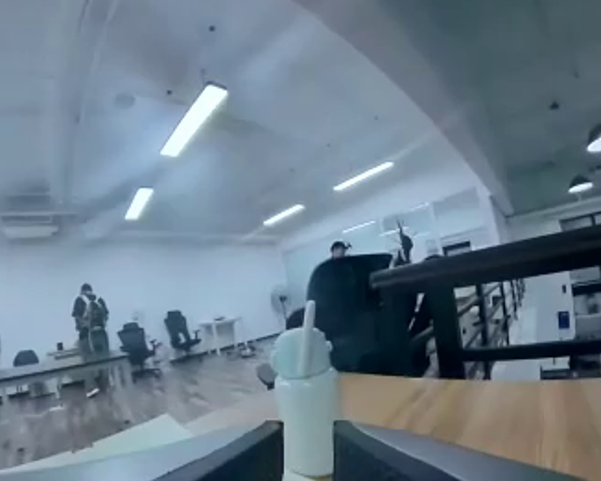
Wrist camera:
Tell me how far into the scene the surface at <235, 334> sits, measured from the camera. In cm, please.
575.3
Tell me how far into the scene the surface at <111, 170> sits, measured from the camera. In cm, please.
361.3
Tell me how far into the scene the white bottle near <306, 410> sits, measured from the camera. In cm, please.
27.8
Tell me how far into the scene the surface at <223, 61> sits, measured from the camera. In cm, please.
272.1
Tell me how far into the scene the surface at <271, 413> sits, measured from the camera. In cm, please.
48.2
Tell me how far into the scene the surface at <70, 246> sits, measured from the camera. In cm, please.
426.7
